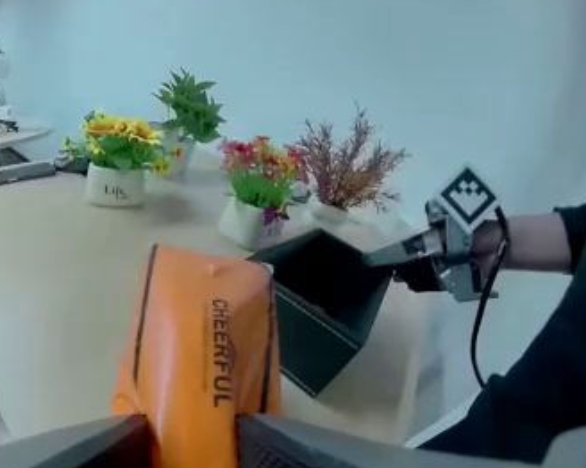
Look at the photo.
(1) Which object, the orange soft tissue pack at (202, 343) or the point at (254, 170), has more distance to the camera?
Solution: The point at (254, 170) is further.
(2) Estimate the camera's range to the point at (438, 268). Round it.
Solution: About 38 cm from the camera.
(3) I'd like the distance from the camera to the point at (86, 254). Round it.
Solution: The depth is 31 cm.
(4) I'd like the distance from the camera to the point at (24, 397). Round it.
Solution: 12 cm.
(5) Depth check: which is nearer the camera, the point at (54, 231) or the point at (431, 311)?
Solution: I'd say the point at (54, 231).
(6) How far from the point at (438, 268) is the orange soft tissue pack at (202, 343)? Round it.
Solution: That's roughly 36 cm.
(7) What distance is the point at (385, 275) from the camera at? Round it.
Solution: It's 39 cm away.
